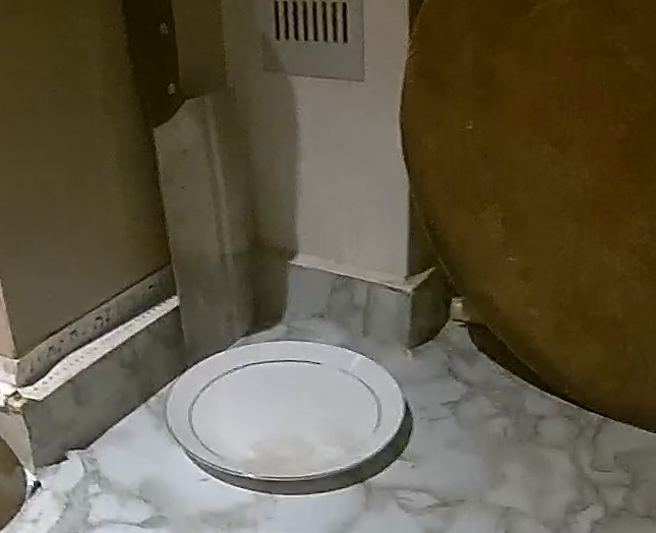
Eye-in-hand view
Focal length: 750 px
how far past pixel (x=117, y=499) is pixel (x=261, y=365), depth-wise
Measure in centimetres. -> around 13 cm
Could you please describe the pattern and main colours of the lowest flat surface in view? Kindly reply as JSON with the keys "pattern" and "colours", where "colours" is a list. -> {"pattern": "marbled", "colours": ["white", "grey"]}
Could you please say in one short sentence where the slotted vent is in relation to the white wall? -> The slotted vent is on the upper part of the white wall.
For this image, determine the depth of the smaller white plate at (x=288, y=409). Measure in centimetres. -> around 50 cm
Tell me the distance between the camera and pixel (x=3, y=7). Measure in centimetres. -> around 37 cm
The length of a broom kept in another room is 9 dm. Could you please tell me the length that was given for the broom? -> 9 dm
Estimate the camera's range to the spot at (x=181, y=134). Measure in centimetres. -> around 50 cm
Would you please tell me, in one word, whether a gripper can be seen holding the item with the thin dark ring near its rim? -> No
